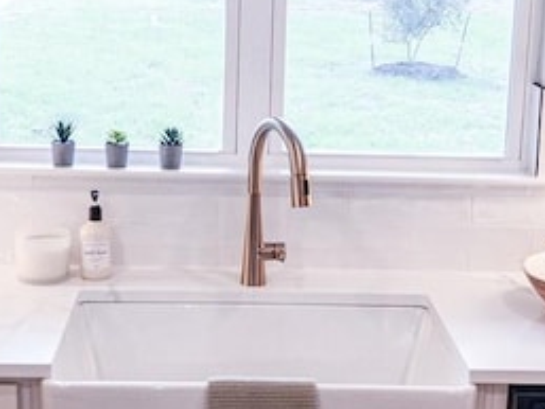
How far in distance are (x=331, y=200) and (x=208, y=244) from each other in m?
0.32

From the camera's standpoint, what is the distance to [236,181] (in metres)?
2.50

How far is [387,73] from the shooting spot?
2563 mm

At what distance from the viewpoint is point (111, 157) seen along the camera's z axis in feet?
8.16

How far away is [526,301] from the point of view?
2394 millimetres

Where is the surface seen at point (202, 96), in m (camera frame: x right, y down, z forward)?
(-0.18, -0.27, 2.56)

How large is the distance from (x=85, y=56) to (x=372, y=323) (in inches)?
37.7

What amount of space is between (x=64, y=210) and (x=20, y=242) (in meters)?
0.15

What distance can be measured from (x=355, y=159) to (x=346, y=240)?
21 centimetres

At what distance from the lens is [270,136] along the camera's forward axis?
2561mm

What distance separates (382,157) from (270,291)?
47 cm

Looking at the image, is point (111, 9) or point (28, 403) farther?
point (111, 9)

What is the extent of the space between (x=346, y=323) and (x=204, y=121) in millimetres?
617

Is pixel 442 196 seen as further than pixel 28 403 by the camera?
Yes

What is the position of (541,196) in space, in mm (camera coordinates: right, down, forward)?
(667, -22, 2550)

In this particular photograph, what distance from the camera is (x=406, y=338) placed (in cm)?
241

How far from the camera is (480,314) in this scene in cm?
230

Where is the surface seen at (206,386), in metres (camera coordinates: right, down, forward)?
(-0.13, 0.35, 1.98)

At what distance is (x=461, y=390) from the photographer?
200 centimetres

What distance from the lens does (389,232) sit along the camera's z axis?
2.55 m
